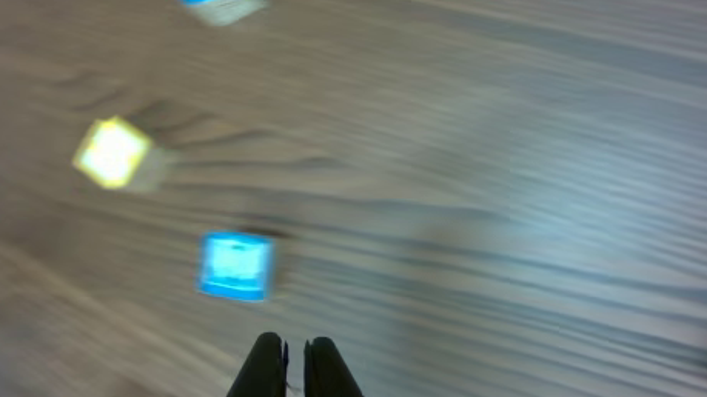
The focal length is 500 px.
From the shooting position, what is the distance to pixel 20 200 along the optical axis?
0.303 meters

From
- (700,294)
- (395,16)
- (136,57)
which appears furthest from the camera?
(136,57)

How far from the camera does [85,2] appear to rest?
0.304m

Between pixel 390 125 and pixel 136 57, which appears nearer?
pixel 390 125

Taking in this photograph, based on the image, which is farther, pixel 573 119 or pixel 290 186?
pixel 290 186

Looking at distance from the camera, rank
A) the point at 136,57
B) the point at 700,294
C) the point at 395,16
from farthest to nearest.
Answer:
the point at 136,57
the point at 395,16
the point at 700,294

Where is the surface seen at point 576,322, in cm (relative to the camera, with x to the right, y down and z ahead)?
(9.9, 5.5, 23.5)

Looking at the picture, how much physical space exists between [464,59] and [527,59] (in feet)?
0.096

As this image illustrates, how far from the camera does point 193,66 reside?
11.18 inches

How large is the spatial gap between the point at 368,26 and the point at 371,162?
0.073m

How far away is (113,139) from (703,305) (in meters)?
0.288

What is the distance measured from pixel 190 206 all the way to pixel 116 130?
58 mm

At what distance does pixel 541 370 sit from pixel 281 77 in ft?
0.636

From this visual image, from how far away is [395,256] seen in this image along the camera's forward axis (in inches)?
9.95

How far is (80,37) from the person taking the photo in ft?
0.992

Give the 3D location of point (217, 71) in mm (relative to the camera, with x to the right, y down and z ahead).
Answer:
(-79, -73, 280)

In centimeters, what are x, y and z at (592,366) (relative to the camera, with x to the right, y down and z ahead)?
(10.4, 7.4, 23.2)

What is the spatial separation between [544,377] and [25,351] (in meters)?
0.294

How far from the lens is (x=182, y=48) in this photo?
28.6cm

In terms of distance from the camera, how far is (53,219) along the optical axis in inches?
11.67

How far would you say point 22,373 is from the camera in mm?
293

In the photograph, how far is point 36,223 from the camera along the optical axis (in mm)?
299

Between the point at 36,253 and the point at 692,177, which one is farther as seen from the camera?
the point at 36,253
